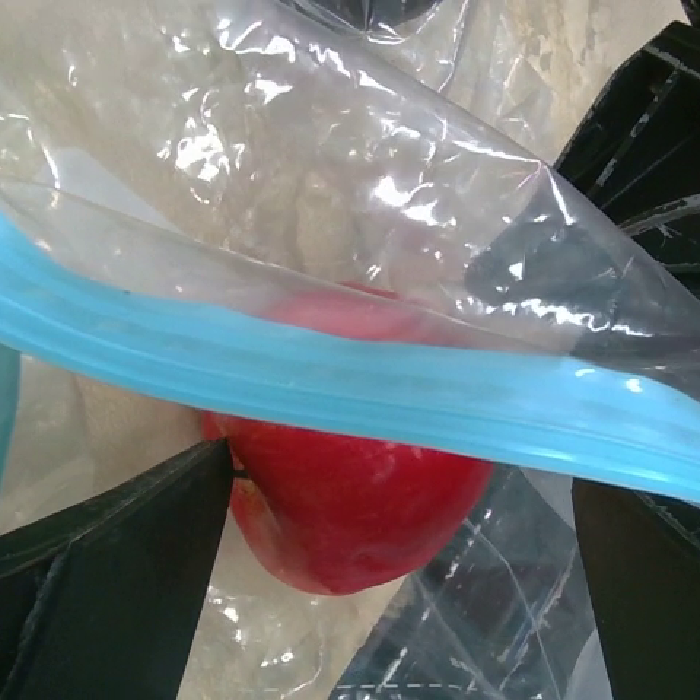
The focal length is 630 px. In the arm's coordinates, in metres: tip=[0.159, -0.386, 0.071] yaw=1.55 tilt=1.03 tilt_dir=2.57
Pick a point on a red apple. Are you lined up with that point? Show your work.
Red apple: pixel (352, 506)
Where the gripper would land if lowered straight down: (400, 456)
Offset right in the picture: about -0.017 m
Offset up in the picture: about -0.008 m
Picture right, in the arm's axes = (cos(yaw), sin(yaw)) = (cos(1.55), sin(1.55)) = (0.021, 1.000)
Picture up, in the arm's axes = (-sin(yaw), cos(yaw)) = (-1.000, 0.021)
Move = offset right * picture right + offset up * picture up = -0.017 * (0.021, 1.000) + (-0.008) * (-1.000, 0.021) = (0.008, -0.017) m
Target = tip + move = (0.159, -0.386) + (0.008, -0.017) = (0.167, -0.403) m
Length of the move = sqrt(0.008^2 + (-0.017)^2) = 0.019 m
Lined up (within 0.02 m)? 0.019 < 0.02, so yes
